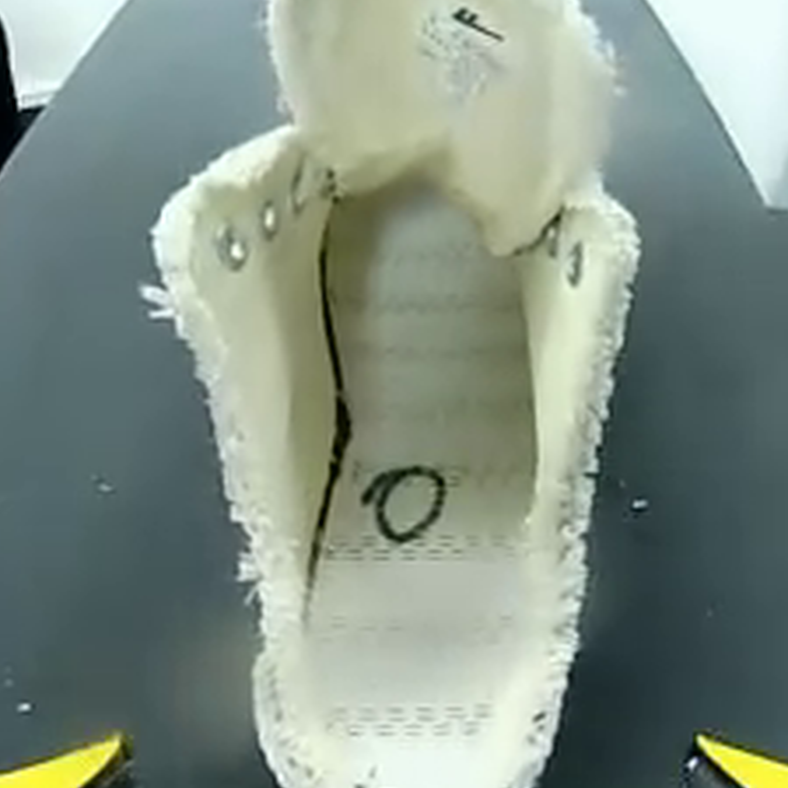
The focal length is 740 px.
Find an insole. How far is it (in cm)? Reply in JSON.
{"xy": [418, 618], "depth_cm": 19.3}
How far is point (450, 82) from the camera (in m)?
0.17
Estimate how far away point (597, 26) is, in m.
0.40
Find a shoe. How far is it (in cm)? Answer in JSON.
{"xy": [394, 295], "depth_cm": 25.1}
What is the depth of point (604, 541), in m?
0.22
